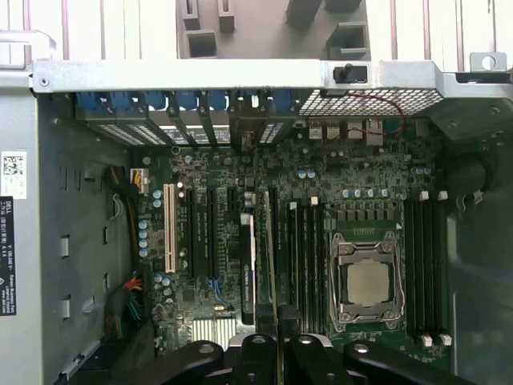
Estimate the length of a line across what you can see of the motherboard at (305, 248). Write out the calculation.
Real size ≈ 31.1 cm
Edge pixels: (139, 252), (441, 245)
Apparent size = √((441 - 139)² + (252 - 245)²) = 302 px
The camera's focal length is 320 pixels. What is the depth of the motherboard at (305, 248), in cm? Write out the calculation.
Distance = focal length × real size / apparent size = 320 × 31.1 / 302 = 33.0 cm
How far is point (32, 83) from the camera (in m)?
0.167
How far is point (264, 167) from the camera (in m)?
0.327
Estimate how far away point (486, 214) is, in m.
0.284
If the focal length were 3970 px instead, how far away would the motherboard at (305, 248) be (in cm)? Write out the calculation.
Distance = focal length × real size / apparent size = 3970 × 31.1 / 302 = 408.8 cm
